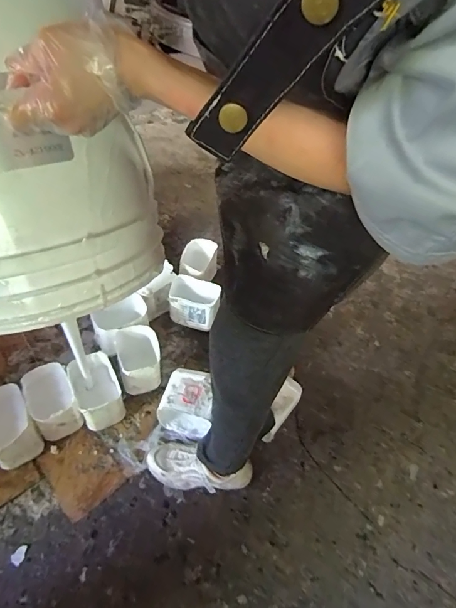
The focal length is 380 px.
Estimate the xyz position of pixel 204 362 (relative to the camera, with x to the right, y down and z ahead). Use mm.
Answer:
(-71, 179, 1163)

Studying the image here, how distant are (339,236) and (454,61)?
0.888 feet

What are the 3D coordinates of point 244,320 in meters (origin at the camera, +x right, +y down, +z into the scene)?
(0.024, 0.024, 0.560)

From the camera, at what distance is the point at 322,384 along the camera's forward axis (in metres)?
1.158

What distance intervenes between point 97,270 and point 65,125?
0.506ft

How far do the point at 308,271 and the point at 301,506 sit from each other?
706mm

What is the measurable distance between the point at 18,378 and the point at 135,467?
428 mm

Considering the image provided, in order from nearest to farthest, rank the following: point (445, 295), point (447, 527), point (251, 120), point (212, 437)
point (251, 120) < point (212, 437) < point (447, 527) < point (445, 295)

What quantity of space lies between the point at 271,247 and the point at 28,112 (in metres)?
0.296

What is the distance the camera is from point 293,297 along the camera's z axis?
0.524 m

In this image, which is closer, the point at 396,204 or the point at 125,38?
the point at 396,204

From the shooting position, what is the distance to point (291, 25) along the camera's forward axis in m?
0.172

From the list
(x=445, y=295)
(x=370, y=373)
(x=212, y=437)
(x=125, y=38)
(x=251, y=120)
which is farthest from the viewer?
(x=445, y=295)

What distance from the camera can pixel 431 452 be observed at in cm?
105.3

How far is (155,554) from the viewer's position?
844 mm

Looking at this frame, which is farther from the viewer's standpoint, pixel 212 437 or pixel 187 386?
pixel 187 386

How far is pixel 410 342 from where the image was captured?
1.269 metres

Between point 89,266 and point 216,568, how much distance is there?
2.492ft

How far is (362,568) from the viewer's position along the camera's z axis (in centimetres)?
85.9

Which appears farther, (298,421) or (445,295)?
(445,295)

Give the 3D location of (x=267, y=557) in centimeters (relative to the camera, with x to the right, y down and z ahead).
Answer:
(8.9, 57.1, 86.7)

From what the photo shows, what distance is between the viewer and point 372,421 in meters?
1.076

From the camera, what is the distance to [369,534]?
3.012 ft
